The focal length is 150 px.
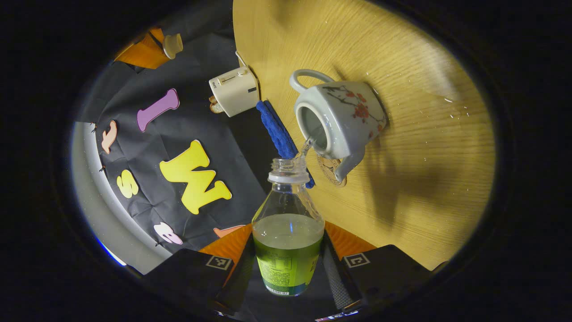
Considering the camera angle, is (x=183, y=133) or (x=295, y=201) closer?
(x=295, y=201)

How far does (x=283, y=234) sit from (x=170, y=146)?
28.64 inches

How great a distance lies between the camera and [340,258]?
0.228ft

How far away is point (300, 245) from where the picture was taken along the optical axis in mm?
89

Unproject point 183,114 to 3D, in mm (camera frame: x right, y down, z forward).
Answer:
(-483, -264, 504)

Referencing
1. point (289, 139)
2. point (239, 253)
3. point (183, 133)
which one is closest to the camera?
point (239, 253)

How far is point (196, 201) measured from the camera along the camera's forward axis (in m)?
0.567

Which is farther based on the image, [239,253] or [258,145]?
[258,145]

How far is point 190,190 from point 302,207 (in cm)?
65.9

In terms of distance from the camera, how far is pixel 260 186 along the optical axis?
60.6 cm

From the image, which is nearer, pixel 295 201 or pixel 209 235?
pixel 295 201

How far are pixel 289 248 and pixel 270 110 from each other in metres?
0.396

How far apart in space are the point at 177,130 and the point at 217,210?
1.569 feet

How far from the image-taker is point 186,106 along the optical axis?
0.491 metres

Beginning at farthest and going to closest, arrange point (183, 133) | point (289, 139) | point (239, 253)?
1. point (183, 133)
2. point (289, 139)
3. point (239, 253)

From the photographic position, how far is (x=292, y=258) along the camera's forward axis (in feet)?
0.283

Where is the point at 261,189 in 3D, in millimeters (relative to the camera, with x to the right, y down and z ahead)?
(-110, 126, 608)

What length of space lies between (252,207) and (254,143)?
32.8 cm

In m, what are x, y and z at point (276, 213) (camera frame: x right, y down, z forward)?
(-0.007, 0.042, 0.100)

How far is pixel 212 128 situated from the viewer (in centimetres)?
56.4

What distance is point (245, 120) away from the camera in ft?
1.939

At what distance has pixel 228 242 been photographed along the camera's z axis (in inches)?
3.66

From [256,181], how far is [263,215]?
1.673 feet
